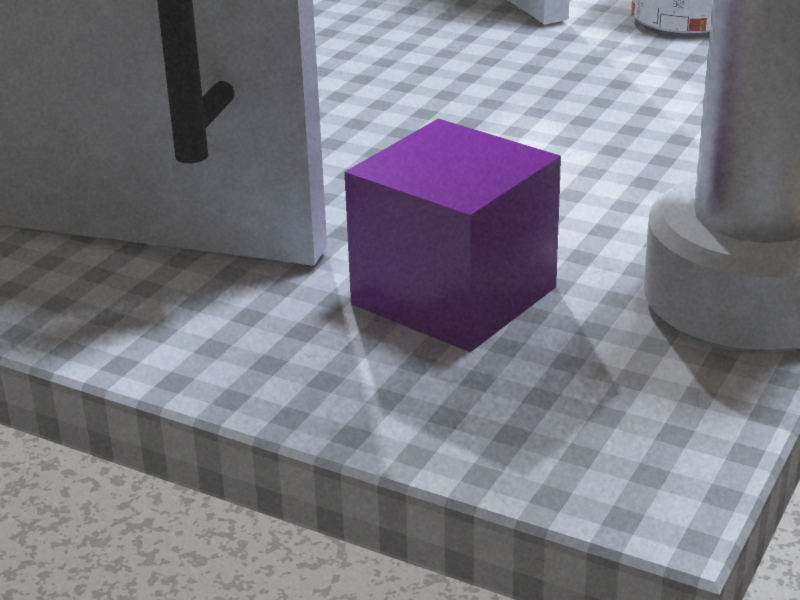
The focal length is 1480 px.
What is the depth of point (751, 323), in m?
0.47
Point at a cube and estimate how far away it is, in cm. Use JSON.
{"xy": [453, 231], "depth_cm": 46.5}
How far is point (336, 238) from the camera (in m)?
0.55
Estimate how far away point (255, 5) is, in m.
0.48
